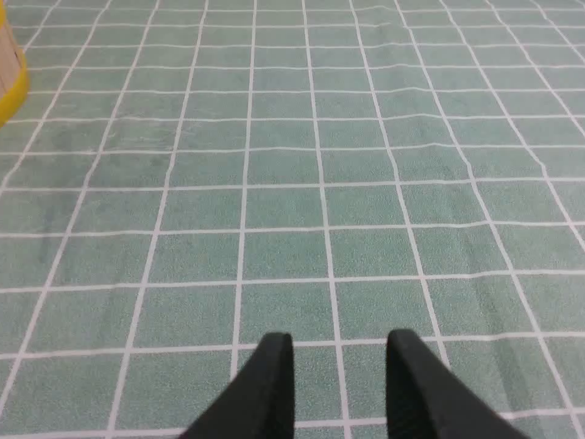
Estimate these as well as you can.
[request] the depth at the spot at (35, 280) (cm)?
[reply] Roughly 28.9 centimetres
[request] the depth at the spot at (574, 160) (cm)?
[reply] Roughly 36.3 centimetres
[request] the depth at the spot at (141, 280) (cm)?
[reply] Roughly 28.8 centimetres
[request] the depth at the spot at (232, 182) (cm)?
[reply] Roughly 34.9 centimetres
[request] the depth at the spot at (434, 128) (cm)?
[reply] Roughly 39.2 centimetres
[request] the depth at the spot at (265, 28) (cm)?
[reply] Roughly 51.8 centimetres
